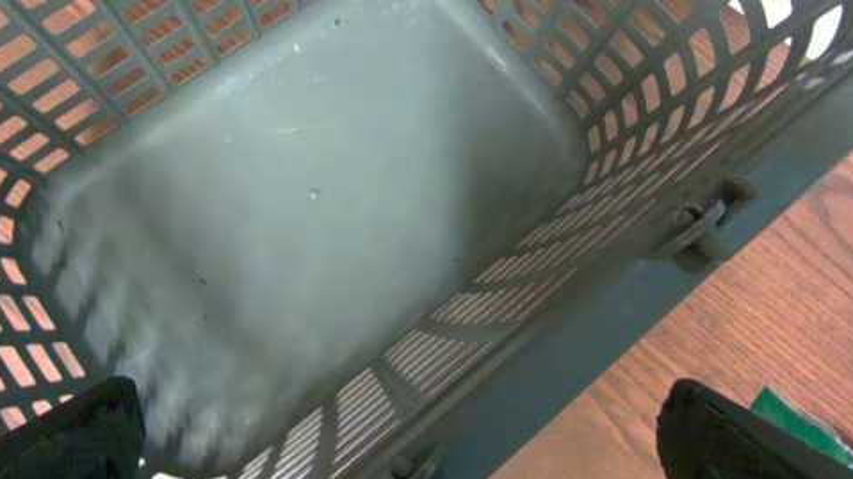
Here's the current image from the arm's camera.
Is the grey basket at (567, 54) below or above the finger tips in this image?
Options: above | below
above
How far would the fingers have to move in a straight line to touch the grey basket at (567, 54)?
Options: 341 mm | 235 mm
341 mm
